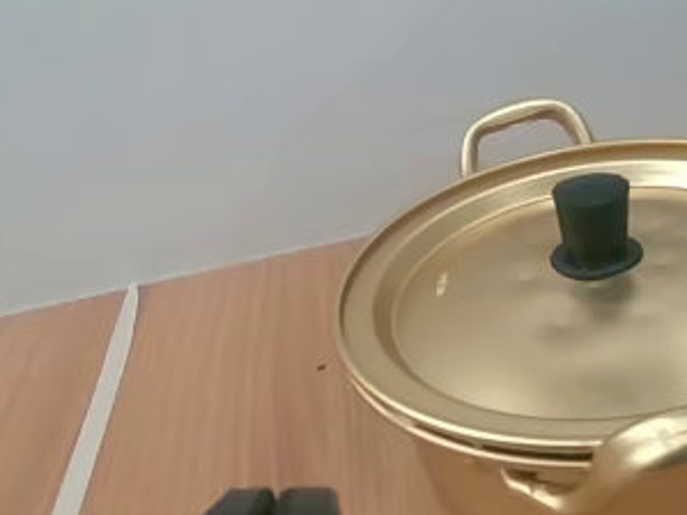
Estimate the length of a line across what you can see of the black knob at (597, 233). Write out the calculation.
Actual size ≈ 3.2 cm
Endpoints: (597, 173), (597, 279)
Apparent size = 279 − 173 = 106 px
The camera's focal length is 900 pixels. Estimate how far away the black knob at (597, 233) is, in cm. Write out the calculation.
Distance from the camera = focal length × actual size ÷ apparent size = 900 × 3.2 ÷ 106 = 27.2 cm
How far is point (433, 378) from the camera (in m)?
0.26
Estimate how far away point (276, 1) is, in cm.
42.8
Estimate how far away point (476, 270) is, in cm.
29.6
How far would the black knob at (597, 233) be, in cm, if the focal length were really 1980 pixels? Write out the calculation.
Distance from the camera = focal length × actual size ÷ apparent size = 1980 × 3.2 ÷ 106 = 59.8 cm
